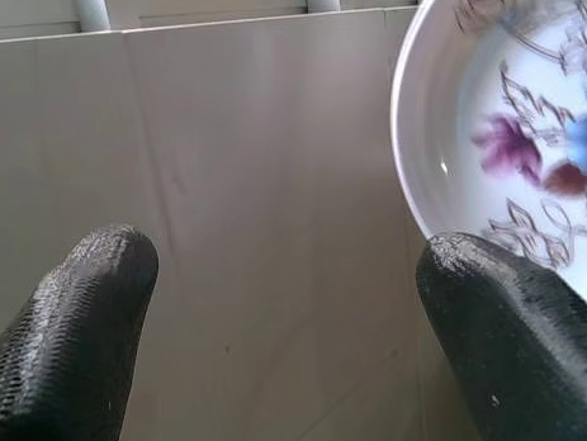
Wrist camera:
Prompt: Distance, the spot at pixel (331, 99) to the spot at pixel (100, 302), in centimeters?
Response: 23.9 cm

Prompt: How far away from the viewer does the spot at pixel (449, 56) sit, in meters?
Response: 0.245 m

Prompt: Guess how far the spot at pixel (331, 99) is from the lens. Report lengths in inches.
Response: 11.5 in

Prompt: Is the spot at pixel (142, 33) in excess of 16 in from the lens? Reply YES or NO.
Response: NO

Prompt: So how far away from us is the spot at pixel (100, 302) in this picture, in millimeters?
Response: 73 mm

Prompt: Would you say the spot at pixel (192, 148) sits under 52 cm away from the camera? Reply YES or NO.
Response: YES

